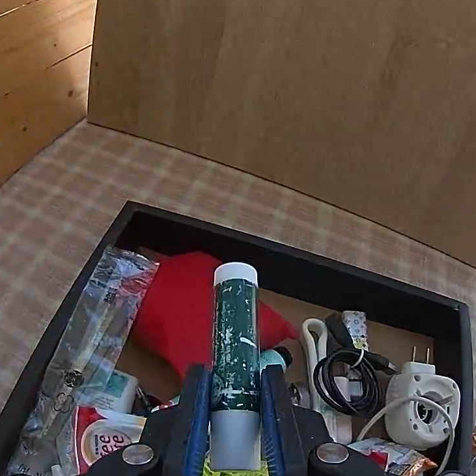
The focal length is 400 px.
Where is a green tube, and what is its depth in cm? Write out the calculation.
Position in the image: (237, 371)
Edge pixels: (212, 366), (259, 366)
Size in the image = 259 − 212 = 47 px
Actual size ≈ 1.4 cm
Distance = focal length × actual size ÷ size in the image = 400 × 1.4 ÷ 47 = 11.9 cm
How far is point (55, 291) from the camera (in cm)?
32.6
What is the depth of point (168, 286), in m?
0.296
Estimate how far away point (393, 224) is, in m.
0.423
